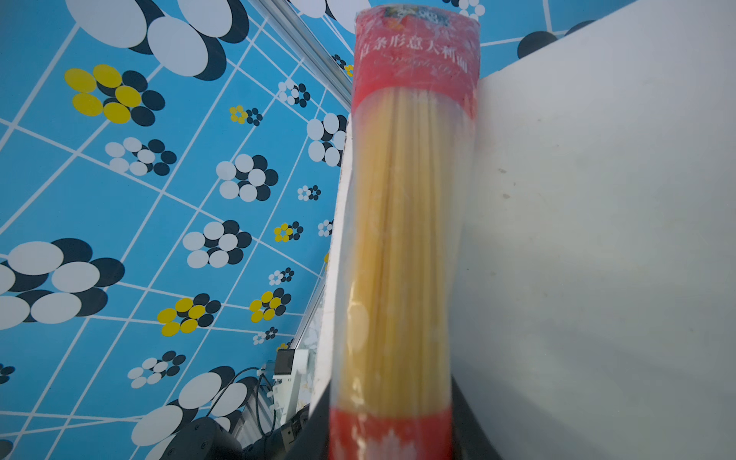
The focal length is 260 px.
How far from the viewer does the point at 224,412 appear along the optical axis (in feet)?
2.009

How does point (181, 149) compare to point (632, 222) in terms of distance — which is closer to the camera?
point (632, 222)

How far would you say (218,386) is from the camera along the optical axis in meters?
0.588

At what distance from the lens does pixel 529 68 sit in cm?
14.6

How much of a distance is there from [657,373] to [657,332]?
12 millimetres

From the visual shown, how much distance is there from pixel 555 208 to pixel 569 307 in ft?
0.127

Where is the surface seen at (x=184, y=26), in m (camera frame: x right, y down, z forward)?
(-0.333, -0.300, 0.416)

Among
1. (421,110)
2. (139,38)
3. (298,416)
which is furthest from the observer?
(139,38)

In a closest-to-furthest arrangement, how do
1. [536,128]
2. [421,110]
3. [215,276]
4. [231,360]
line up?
[421,110] → [536,128] → [215,276] → [231,360]

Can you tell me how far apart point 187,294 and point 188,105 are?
33.0 cm

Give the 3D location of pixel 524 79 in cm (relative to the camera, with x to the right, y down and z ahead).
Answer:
(7.6, -7.6, 14.5)

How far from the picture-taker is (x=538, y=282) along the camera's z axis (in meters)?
0.104

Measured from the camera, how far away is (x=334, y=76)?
1.978 feet

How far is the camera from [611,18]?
0.428 ft

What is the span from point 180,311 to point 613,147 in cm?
66.5

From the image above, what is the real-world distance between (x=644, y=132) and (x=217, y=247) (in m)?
0.622

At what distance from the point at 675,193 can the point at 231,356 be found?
74.8 centimetres

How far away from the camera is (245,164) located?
0.525m

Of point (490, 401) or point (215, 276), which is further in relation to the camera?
point (215, 276)

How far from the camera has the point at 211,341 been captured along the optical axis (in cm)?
55.6

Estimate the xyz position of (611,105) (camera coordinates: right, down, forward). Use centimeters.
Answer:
(9.8, -4.9, 11.4)

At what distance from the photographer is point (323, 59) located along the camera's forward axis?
1.870ft

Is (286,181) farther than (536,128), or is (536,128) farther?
(286,181)
